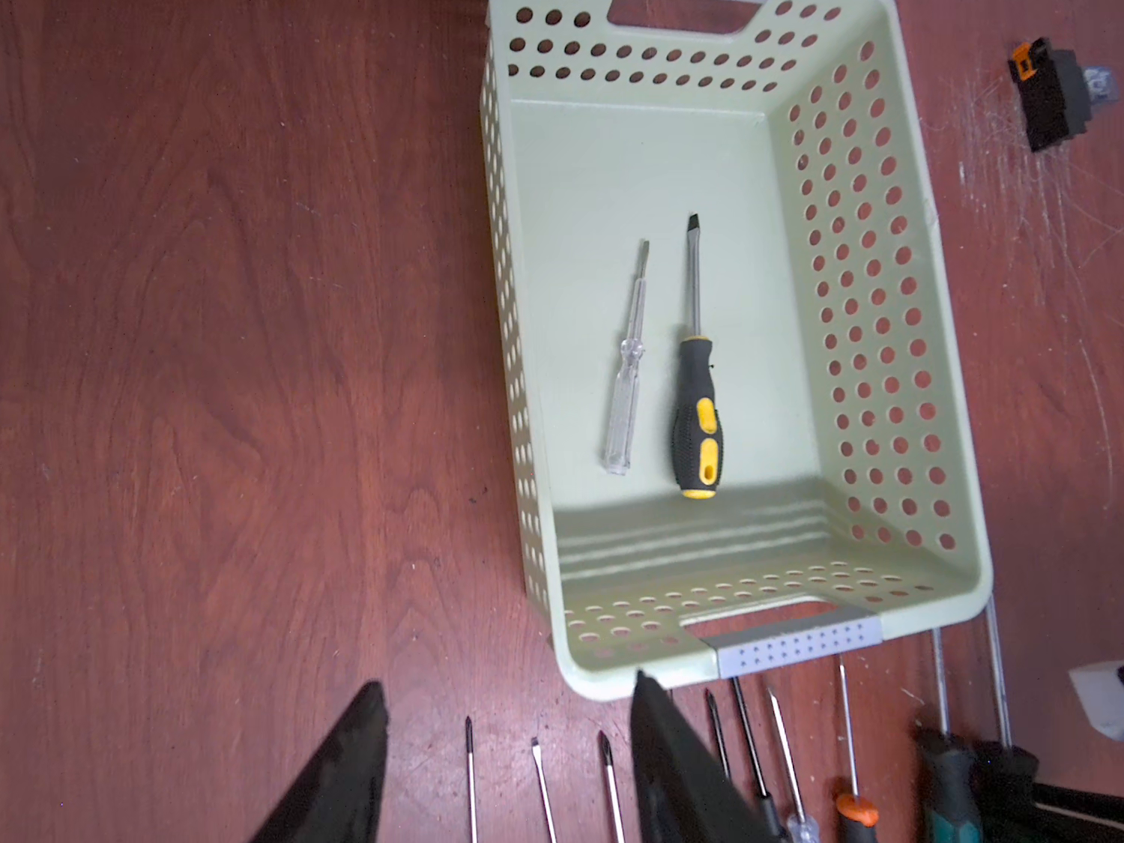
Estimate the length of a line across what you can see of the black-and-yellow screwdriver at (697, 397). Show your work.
Actual size ≈ 16.0 cm
Edge pixels: (697, 215), (697, 498)
Size in the image = 498 - 215 = 283 px
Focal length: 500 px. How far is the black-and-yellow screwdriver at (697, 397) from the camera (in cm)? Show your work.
Depth = focal length · actual size / size in the image = 500 · 16.0 / 283 = 28.3 cm
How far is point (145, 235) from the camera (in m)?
0.253
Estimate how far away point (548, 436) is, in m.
0.278
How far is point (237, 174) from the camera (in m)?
0.265
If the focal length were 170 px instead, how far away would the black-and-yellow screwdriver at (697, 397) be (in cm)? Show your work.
Depth = focal length · actual size / size in the image = 170 · 16.0 / 283 = 9.6 cm
